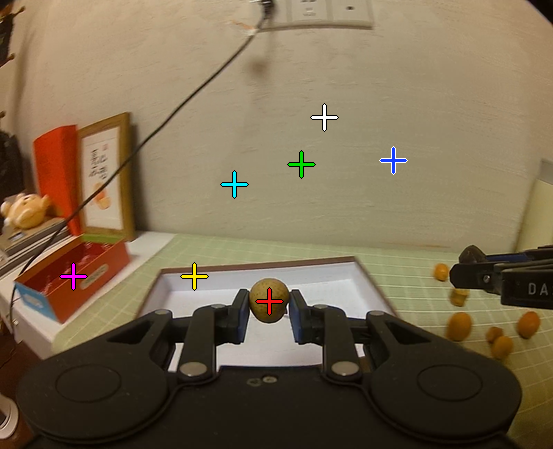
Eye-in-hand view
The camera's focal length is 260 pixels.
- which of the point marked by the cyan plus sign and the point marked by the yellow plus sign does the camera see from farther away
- the point marked by the cyan plus sign
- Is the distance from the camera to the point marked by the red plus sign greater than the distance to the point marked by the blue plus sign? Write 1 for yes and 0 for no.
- 0
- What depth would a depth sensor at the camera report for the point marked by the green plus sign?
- about 53.4 cm
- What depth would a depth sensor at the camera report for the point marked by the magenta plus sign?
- about 34.6 cm
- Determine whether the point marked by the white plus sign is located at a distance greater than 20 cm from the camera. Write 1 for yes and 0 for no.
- 1
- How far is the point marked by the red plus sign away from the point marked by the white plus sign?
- about 45.6 cm
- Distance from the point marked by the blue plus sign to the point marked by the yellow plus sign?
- about 44.9 cm
